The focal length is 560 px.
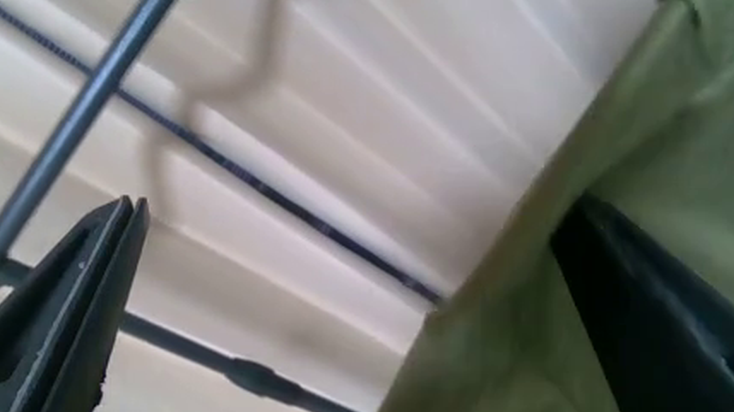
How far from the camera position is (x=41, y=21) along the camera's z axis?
51.7 centimetres

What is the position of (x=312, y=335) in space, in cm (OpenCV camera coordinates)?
(-9.0, 21.3, 90.3)

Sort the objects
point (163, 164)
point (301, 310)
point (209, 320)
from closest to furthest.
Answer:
point (163, 164) → point (209, 320) → point (301, 310)

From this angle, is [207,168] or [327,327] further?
[327,327]

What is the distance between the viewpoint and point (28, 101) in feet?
1.827

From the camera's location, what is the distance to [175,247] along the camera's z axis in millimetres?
744

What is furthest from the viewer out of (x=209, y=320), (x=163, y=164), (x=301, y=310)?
(x=301, y=310)

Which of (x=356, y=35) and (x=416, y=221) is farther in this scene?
(x=416, y=221)

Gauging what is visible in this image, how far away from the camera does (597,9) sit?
3.086 ft

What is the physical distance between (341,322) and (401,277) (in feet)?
0.453

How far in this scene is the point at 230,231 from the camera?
0.735 m

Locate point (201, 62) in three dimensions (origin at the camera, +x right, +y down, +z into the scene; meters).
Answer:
(-0.197, -0.172, 0.657)

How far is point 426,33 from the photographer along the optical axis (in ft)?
2.662

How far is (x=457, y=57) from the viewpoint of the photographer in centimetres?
84.6

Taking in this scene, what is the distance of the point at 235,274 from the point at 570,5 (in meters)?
0.664

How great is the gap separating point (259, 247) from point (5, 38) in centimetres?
38.8

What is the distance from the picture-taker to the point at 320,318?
3.025ft

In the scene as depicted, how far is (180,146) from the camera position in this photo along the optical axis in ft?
2.076

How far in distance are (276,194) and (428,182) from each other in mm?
271

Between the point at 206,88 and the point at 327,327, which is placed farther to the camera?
the point at 327,327

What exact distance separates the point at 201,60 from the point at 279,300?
38.7cm

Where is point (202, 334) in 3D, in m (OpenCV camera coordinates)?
(-0.226, 0.176, 0.743)

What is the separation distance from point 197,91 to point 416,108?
0.302 metres
